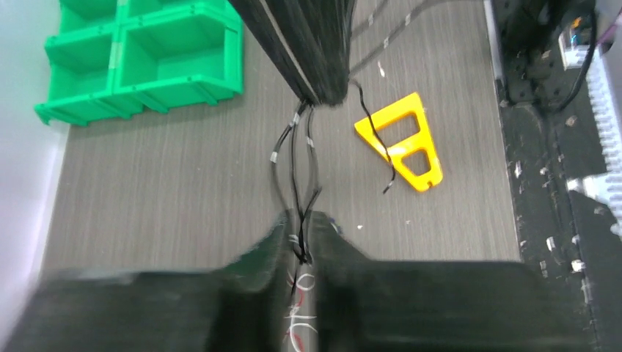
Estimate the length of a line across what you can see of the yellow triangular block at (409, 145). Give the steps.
Real size ≈ 5.8 cm
Opposite edges: (391, 155), (431, 135)
Size in the image = √((431 - 391)² + (155 - 135)²) = 45 px
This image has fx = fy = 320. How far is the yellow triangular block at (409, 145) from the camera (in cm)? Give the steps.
Distance from the camera = focal length · real size / size in the image = 320 · 5.8 / 45 = 41.2 cm
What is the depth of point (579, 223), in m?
0.369
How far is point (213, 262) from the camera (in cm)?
45.3
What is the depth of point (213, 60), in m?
0.536
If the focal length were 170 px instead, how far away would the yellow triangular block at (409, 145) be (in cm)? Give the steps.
Distance from the camera = focal length · real size / size in the image = 170 · 5.8 / 45 = 21.9 cm
